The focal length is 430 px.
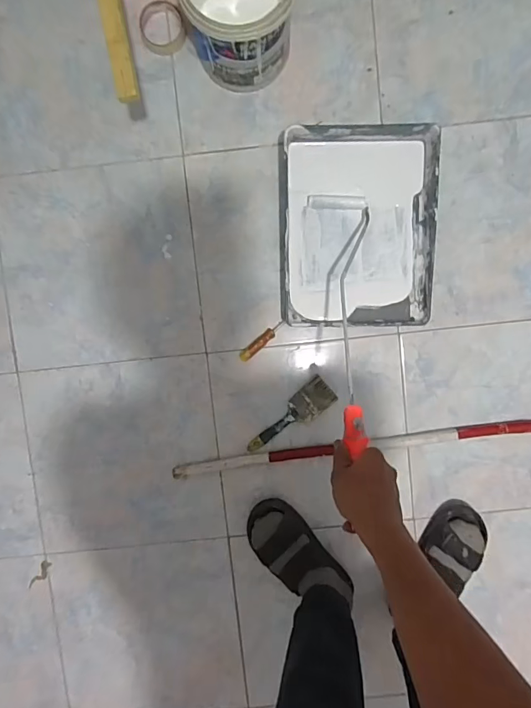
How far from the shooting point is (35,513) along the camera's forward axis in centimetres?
90.3

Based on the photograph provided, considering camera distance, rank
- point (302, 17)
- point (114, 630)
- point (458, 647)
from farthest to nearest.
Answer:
point (114, 630), point (302, 17), point (458, 647)

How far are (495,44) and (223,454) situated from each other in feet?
3.105

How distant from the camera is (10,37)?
82.1 cm

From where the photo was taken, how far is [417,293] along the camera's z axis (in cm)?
82.2

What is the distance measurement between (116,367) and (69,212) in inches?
12.56

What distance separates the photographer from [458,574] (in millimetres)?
840

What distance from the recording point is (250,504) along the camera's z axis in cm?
88.7

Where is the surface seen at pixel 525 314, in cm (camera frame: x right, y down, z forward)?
(51.4, -7.8, 85.2)

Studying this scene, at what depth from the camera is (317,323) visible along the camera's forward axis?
82.2 centimetres

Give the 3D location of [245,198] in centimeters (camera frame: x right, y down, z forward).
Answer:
(-3.8, -30.3, 84.0)

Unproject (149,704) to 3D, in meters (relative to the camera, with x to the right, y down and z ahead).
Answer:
(-0.253, 0.766, 0.941)

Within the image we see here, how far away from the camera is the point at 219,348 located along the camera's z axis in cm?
86.9

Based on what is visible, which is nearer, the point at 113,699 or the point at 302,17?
the point at 302,17

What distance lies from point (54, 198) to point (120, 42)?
33.3 centimetres

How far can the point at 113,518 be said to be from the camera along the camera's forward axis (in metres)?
0.897

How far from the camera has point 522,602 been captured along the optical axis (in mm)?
905

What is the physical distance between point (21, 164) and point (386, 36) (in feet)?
2.424

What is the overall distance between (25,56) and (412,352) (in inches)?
37.11

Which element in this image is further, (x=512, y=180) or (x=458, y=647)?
(x=512, y=180)

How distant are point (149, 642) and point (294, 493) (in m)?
0.465

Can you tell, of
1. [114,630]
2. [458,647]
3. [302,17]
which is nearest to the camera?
[458,647]
